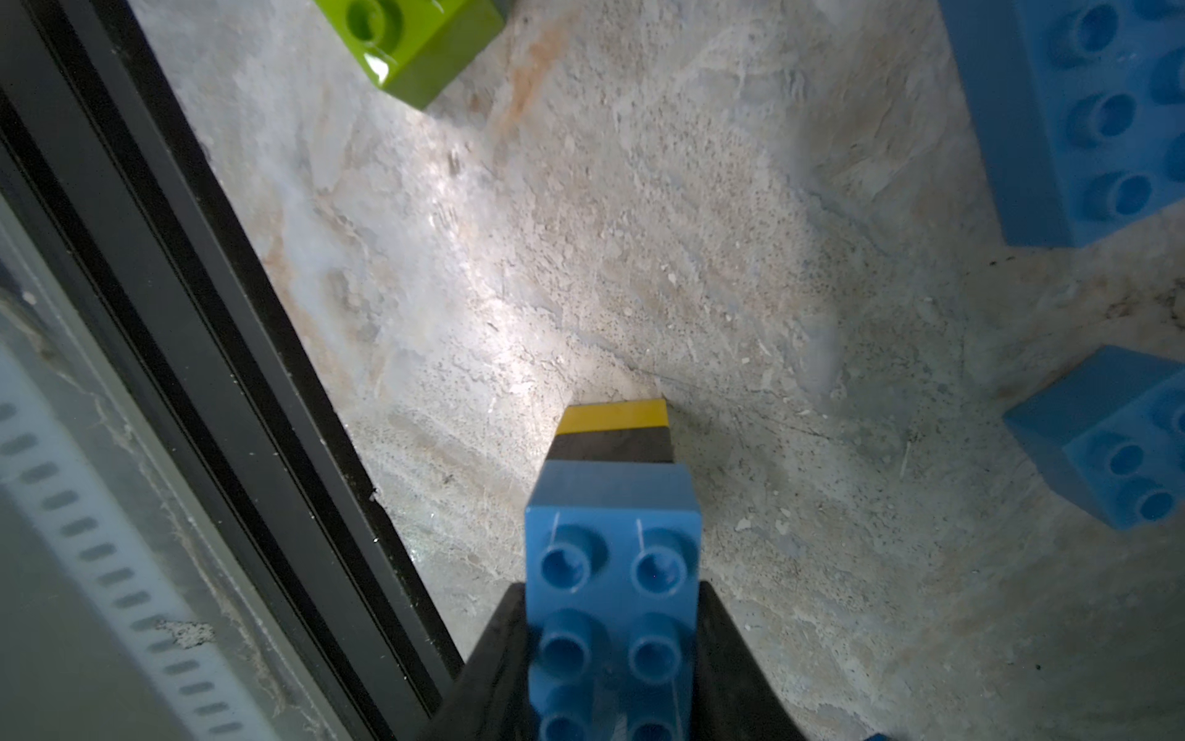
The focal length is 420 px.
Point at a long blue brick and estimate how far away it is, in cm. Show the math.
Position in the image: (615, 523)
Edges: (526, 600), (697, 600)
Apparent span = 697 − 526 = 171 px
True span ≈ 3.3 cm
Distance = focal length × true span ÷ apparent span = 420 × 3.3 ÷ 171 = 8.1 cm
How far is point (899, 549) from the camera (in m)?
0.141
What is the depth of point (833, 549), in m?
0.143
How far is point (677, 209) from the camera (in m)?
0.113
